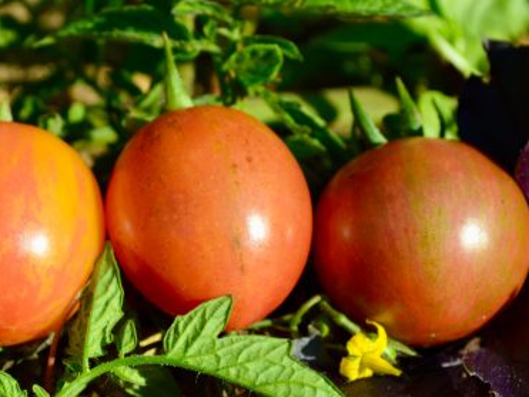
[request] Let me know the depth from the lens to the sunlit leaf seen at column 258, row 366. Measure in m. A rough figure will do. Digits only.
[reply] 0.31
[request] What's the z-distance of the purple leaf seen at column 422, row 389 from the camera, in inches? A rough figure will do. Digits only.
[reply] 13
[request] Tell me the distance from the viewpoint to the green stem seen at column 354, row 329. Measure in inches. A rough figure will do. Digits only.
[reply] 14
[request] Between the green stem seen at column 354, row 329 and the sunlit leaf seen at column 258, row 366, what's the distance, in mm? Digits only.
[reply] 40
